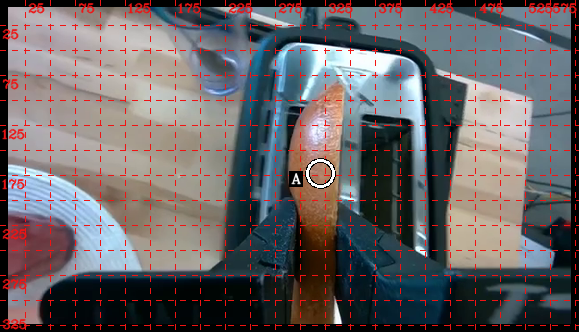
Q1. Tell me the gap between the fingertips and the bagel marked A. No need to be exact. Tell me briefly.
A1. The straight-line distance between the gripper tips and the bagel marked A is 1 in.

